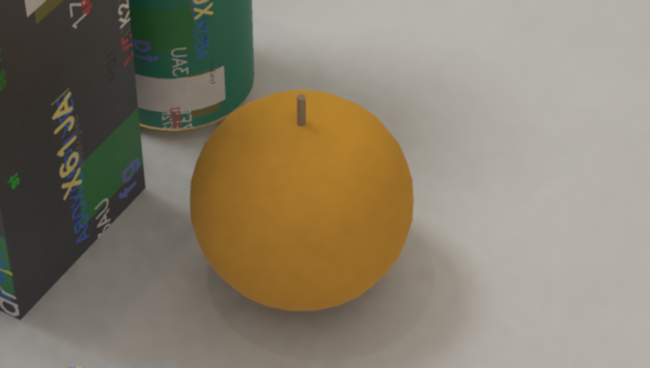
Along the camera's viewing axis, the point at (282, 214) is 49.1 centimeters out.
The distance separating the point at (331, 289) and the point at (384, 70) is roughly 13.2 centimeters.
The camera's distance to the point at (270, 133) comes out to 50.1 centimeters.
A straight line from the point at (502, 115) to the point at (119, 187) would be 13.5 centimeters long.
